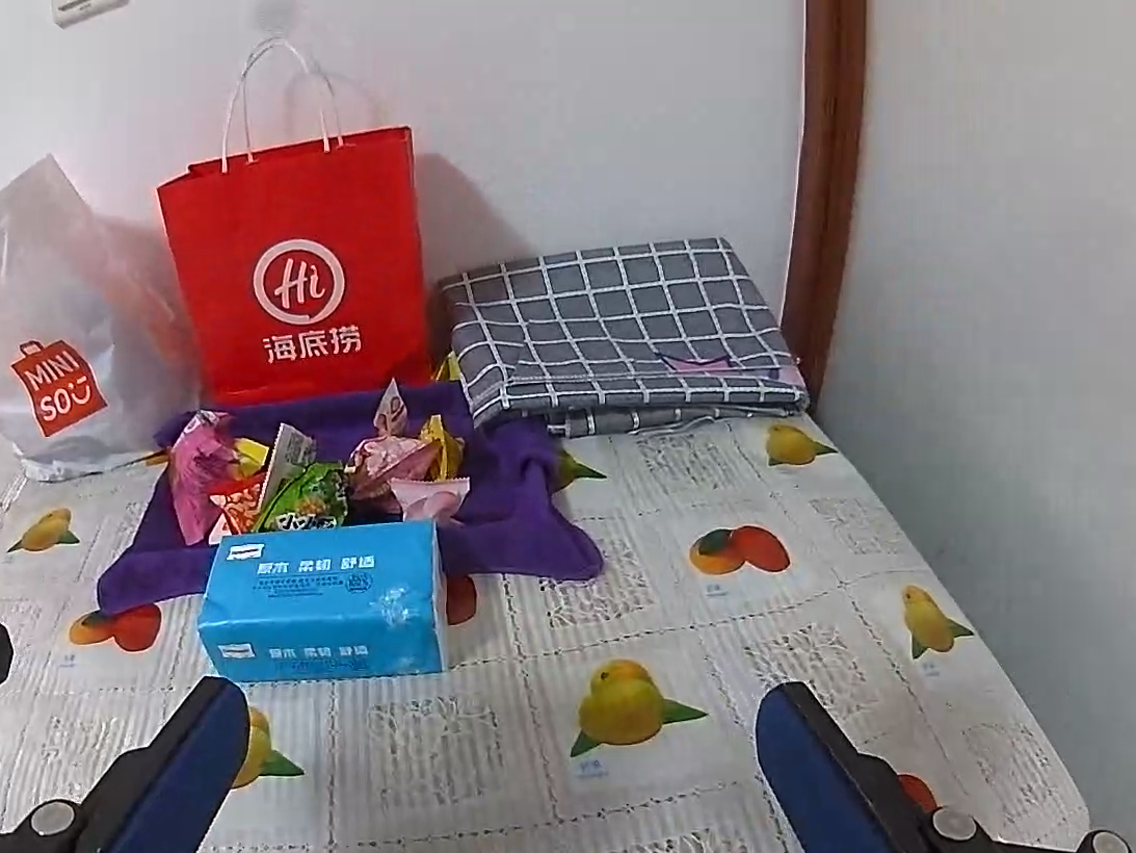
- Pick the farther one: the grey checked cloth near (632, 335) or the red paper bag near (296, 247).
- The grey checked cloth is further away.
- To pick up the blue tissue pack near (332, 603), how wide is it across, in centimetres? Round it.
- Probably around 10 cm.
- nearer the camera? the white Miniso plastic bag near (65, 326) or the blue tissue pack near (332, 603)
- I'd say the blue tissue pack.
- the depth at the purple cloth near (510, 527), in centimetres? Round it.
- 46 cm.
